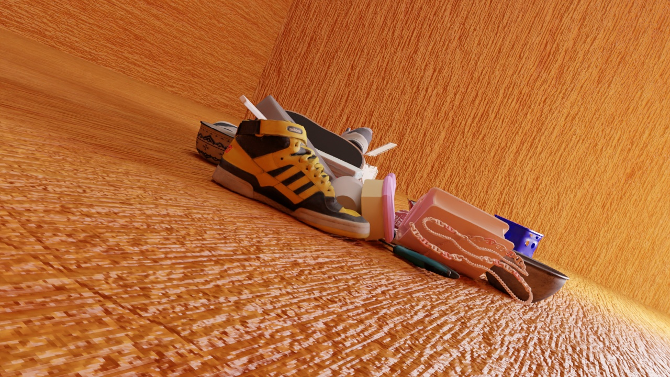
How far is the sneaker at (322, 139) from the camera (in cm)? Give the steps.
Opposite edges: (287, 111), (361, 177)
Real size across the line of sight ≈ 23.3 cm
Size in pixels = √((361 − 287)² + (177 − 111)²) = 99 px
Focal length ≈ 480 px
Distance = focal length × real size ÷ size in pixels = 480 × 23.3 ÷ 99 = 113.0 cm
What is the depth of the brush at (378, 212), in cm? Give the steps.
Opposite edges: (390, 173), (388, 242)
Real size across the line of sight ≈ 11.6 cm
Size in pixels = √((390 − 388)² + (242 − 173)²) = 69 px
Distance = focal length × real size ÷ size in pixels = 480 × 11.6 ÷ 69 = 80.7 cm
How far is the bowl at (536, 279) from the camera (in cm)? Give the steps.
Opposite edges: (494, 266), (555, 293)
Real size across the line of sight ≈ 11.5 cm
Size in pixels = √((555 − 494)² + (293 − 266)²) = 67 px
Distance = focal length × real size ÷ size in pixels = 480 × 11.5 ÷ 67 = 82.4 cm
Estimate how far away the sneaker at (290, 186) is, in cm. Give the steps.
Opposite edges: (218, 163), (369, 231)
Real size across the line of sight ≈ 23.5 cm
Size in pixels = √((369 − 218)² + (231 − 163)²) = 166 px
Distance = focal length × real size ÷ size in pixels = 480 × 23.5 ÷ 166 = 68.0 cm
